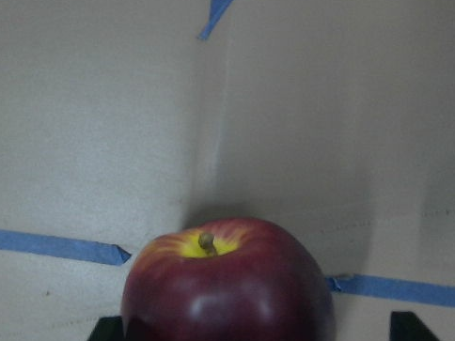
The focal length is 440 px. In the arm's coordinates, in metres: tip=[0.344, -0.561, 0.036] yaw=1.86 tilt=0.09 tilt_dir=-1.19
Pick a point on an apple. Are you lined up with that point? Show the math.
Apple: at (227, 302)
Going straight down, the gripper lands at: (254, 323)
Gap right in the picture ≈ -0.007 m
Gap up in the picture ≈ 0.018 m
Picture right, in the arm's axes = (cos(yaw), sin(yaw)) = (cos(1.86), sin(1.86)) = (-0.285, 0.958)
Picture up, in the arm's axes = (-sin(yaw), cos(yaw)) = (-0.958, -0.285)
Move = gap right × picture right + gap up × picture up = -0.007 × (-0.285, 0.958) + 0.018 × (-0.958, -0.285) = (-0.015, -0.012) m
Target = tip + move = (0.344, -0.561) + (-0.015, -0.012) = (0.329, -0.573) m
Length of the move = √((-0.015)² + (-0.012)²) = 0.019 m
Lined up (within 0.02 m)? 0.019 < 0.02, so yes
